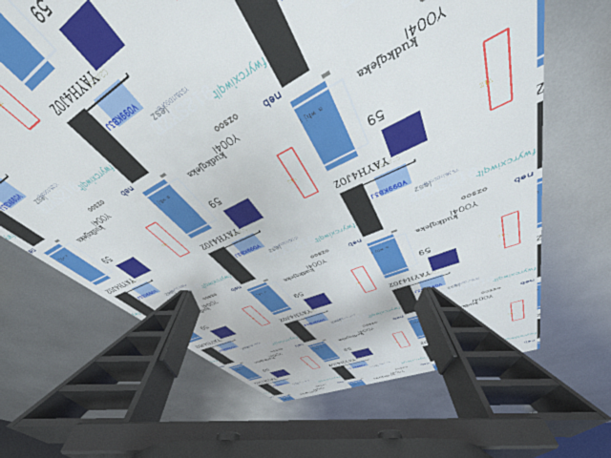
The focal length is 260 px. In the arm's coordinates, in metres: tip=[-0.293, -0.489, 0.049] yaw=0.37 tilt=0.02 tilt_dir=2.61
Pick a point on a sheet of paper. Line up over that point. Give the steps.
Sheet of paper: at (283, 170)
Where the gripper would land: (307, 257)
Offset right in the picture ~ -0.009 m
Offset up in the picture ~ 0.045 m
Picture right, in the arm's axes = (cos(yaw), sin(yaw)) = (cos(0.37), sin(0.37)) = (0.932, 0.362)
Picture up, in the arm's axes = (-sin(yaw), cos(yaw)) = (-0.362, 0.932)
Move = offset right * picture right + offset up * picture up = -0.009 * (0.932, 0.362) + 0.045 * (-0.362, 0.932) = (-0.025, 0.039) m
Goal = tip + move = (-0.293, -0.489) + (-0.025, 0.039) = (-0.318, -0.450) m
Distance to move = sqrt((-0.025)**2 + 0.039**2) = 0.046 m
Already lined up (within 0.02 m)? 0.046 >= 0.02, so no
